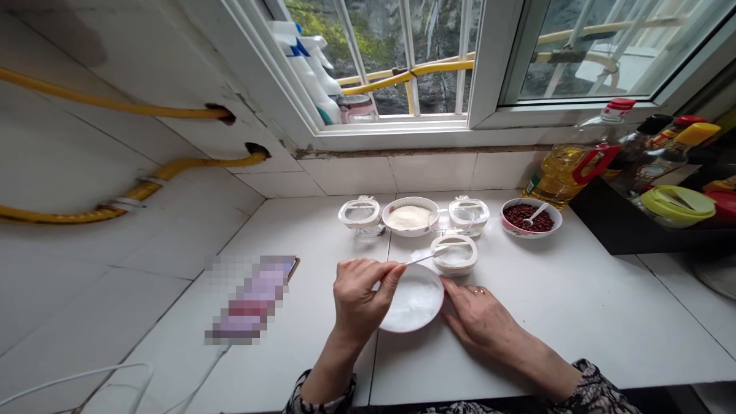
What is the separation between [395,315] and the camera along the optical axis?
28.9 centimetres

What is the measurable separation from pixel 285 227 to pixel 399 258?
12.07 inches

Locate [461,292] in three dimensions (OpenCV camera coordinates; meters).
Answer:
(0.127, 0.163, 0.244)

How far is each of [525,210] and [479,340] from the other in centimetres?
31.0

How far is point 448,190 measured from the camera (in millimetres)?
483

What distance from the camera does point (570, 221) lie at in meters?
0.32

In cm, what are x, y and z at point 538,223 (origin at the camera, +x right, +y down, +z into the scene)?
(33.1, 4.2, 29.9)

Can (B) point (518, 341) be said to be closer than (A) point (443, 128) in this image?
Yes

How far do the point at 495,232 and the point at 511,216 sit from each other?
5.9 centimetres

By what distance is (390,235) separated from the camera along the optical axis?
0.44 m

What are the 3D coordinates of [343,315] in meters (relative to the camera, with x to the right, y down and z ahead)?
(-0.025, 0.156, 0.227)

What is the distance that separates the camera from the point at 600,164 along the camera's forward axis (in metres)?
0.22

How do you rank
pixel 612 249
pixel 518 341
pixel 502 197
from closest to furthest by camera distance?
pixel 518 341 < pixel 612 249 < pixel 502 197

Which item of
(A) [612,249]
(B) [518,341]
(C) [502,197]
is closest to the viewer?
(B) [518,341]

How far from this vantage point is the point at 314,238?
517 mm

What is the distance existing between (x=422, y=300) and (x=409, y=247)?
13.9 centimetres

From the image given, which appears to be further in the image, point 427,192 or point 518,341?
point 427,192

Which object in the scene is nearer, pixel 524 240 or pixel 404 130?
pixel 524 240

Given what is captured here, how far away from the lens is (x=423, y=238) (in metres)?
0.41

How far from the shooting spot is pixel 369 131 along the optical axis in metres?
0.44

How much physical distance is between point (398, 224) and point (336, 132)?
299 mm

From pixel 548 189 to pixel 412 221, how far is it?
1.062 ft

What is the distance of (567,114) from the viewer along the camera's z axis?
277 mm
